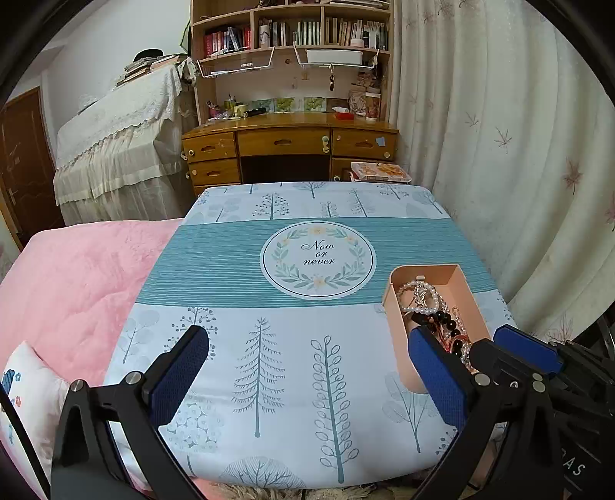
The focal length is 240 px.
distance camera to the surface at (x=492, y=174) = 16.3 inches
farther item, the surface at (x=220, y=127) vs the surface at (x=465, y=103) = the surface at (x=220, y=127)
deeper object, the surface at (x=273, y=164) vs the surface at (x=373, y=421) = the surface at (x=273, y=164)
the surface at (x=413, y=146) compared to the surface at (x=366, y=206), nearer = the surface at (x=366, y=206)
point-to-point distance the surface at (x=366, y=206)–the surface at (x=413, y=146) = 26.6 inches
